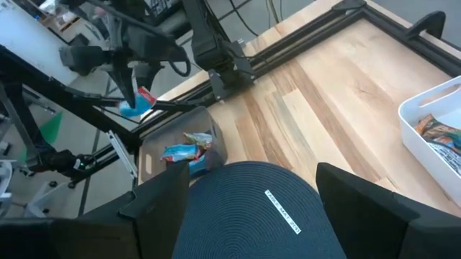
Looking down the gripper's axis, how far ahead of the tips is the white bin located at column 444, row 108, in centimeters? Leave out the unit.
25.5
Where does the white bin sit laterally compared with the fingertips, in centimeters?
32.1 to the right
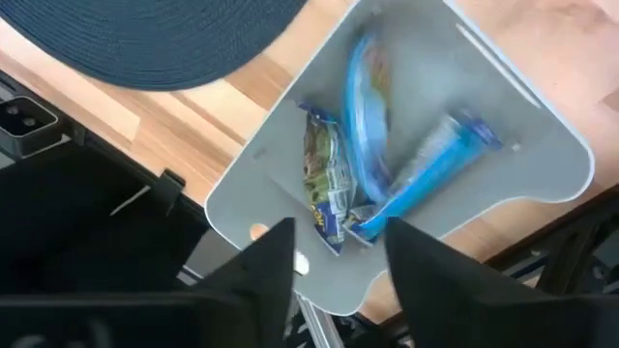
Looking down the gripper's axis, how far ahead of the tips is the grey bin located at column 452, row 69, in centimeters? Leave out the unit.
12.1
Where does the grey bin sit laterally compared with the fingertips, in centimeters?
8.3 to the right
